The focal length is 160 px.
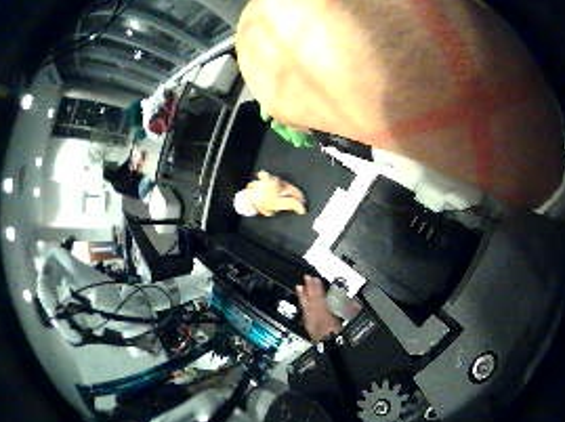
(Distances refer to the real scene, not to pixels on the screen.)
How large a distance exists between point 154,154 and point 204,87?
3.274 ft

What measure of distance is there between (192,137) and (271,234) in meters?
2.30

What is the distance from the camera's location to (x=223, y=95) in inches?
69.04

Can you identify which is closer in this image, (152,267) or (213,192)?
(213,192)

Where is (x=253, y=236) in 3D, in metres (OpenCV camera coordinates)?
(-0.098, 0.083, 0.515)

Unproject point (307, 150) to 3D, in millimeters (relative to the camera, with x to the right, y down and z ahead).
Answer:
(71, -174, 429)

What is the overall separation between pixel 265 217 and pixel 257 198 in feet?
0.33

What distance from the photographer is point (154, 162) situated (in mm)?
1170

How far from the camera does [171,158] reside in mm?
2366

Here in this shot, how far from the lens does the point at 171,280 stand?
0.48m

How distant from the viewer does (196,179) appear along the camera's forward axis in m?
1.86

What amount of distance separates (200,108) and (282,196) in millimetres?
2541

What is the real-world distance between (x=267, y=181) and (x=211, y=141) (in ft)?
4.80

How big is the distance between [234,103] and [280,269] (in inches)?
78.23

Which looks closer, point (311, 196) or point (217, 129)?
point (311, 196)

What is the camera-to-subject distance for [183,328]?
0.51m

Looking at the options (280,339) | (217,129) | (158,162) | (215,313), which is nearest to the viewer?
(280,339)

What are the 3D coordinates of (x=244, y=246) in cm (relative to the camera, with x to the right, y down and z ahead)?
(-10.9, 10.3, 44.3)

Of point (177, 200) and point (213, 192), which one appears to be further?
point (177, 200)

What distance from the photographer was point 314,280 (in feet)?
0.89

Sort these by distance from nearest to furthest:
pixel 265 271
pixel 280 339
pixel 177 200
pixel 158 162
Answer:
pixel 265 271 < pixel 280 339 < pixel 158 162 < pixel 177 200

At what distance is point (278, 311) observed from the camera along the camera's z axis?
0.46 m

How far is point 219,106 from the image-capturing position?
68.11 inches
